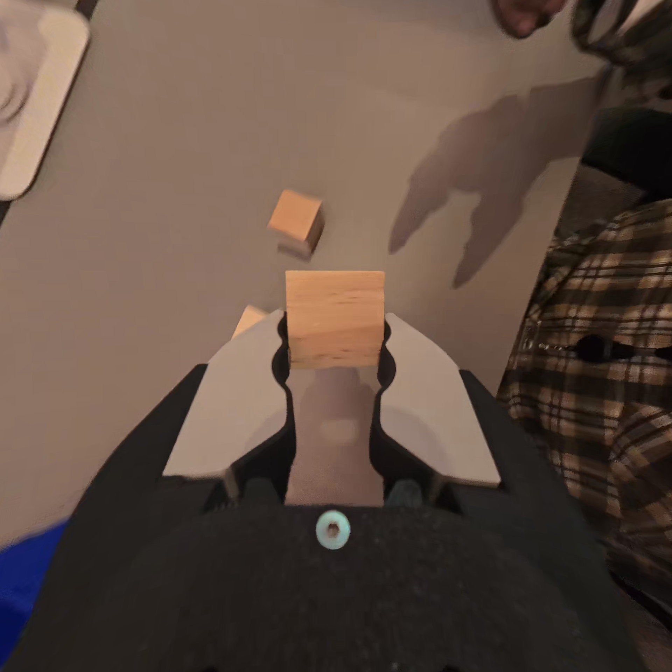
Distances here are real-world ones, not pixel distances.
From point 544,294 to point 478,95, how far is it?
0.254 metres

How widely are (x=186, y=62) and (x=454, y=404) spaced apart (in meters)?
0.459

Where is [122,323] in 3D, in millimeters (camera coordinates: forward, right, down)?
(309, -234, -13)

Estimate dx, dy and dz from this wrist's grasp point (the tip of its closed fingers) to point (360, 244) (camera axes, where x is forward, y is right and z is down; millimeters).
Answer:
(157, 27, -88)

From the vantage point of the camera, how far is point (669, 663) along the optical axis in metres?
0.913

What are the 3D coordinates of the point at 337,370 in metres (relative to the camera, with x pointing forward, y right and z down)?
(0.294, 0.001, 0.036)

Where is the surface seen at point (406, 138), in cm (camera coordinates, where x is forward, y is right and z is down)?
(30.4, 7.6, -21.3)

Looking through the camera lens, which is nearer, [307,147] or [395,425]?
[395,425]

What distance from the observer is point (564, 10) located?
302mm

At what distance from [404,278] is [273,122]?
227 millimetres

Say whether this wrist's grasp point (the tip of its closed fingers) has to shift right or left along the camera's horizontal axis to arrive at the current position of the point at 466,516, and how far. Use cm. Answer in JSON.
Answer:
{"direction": "right", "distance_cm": 2.6}

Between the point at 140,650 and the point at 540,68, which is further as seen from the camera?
the point at 540,68

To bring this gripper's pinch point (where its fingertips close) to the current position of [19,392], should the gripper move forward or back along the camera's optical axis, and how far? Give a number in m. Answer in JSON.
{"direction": "forward", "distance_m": 0.166}

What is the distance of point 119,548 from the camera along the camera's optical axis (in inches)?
1.95

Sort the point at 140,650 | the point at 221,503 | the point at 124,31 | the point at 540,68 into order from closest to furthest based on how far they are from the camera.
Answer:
the point at 140,650
the point at 221,503
the point at 540,68
the point at 124,31

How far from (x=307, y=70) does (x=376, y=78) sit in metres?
0.078

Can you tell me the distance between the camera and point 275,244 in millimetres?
306

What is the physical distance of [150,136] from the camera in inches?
12.58

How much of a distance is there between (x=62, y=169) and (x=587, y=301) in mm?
627

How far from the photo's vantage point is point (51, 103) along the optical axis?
0.323m

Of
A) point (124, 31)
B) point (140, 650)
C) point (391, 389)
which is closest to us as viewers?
point (140, 650)

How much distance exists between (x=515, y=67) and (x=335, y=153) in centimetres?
21.2

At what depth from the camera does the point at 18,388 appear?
0.310 m

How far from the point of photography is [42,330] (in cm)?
31.3

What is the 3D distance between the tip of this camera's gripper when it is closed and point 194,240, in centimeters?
24.7

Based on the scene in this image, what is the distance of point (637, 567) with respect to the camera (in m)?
0.274

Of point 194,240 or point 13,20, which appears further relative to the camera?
point 13,20
